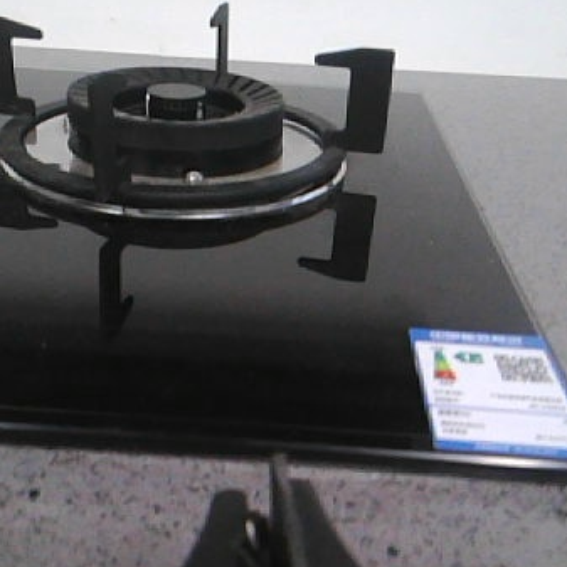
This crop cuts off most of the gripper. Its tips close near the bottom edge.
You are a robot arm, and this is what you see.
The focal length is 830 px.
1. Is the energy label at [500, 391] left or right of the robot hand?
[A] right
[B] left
A
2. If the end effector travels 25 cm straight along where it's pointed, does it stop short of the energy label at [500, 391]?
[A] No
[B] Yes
A
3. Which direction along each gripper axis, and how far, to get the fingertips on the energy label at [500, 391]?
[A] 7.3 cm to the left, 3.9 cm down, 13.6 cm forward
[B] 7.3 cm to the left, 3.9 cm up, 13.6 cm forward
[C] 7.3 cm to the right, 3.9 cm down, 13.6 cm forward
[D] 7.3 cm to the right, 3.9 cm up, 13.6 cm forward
C
